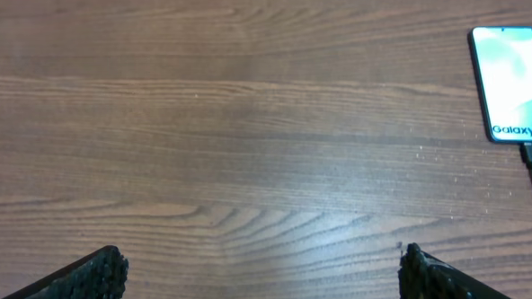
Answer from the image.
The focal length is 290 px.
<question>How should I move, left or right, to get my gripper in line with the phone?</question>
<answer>right</answer>
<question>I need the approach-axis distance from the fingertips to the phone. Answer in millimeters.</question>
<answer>approx. 285 mm</answer>
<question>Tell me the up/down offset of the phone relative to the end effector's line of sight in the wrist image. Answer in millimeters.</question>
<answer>up 11 mm</answer>
